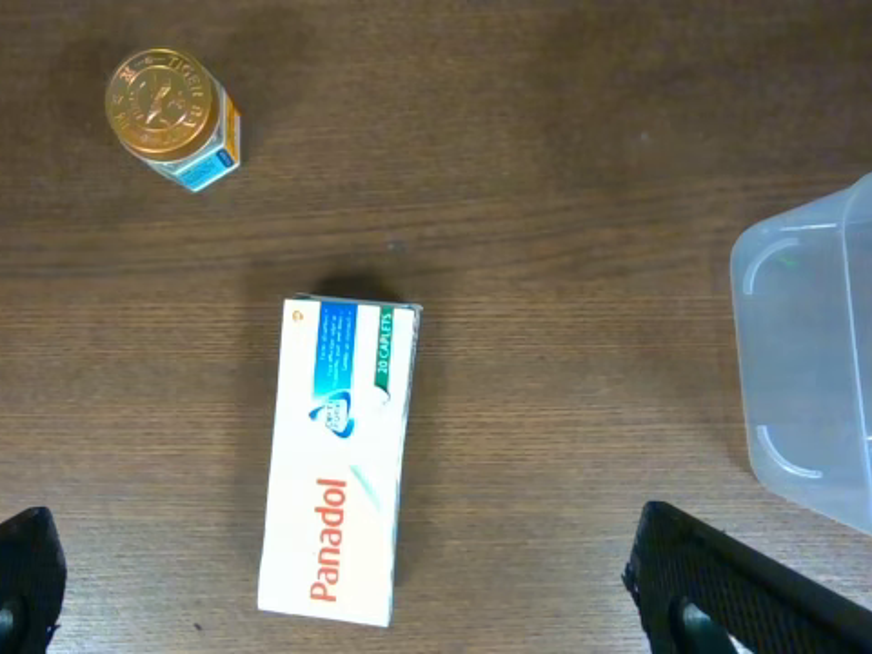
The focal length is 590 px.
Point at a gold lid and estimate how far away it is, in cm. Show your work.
Location: (158, 99)
Edge pixels: (106, 105), (217, 105)
Apparent size = 217 − 106 = 111 px
Real size ≈ 3.9 cm
Distance from the camera = focal length × real size / apparent size = 590 × 3.9 / 111 = 20.7 cm
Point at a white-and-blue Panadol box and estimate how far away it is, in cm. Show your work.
Location: (347, 336)
Edge pixels: (322, 616), (353, 300)
Apparent size = √((353 − 322)² + (616 − 300)²) = 318 px
Real size ≈ 12.0 cm
Distance from the camera = focal length × real size / apparent size = 590 × 12.0 / 318 = 22.3 cm
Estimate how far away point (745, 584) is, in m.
0.069
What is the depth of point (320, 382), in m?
0.222
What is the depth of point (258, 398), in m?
0.254
